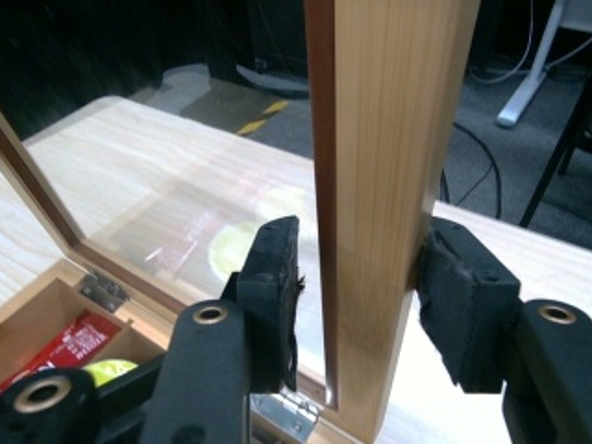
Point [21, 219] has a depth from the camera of 42 cm.
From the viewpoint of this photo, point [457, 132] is 148 cm away.
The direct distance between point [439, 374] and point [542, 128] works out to 151 cm.
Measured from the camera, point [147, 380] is 7 cm away.
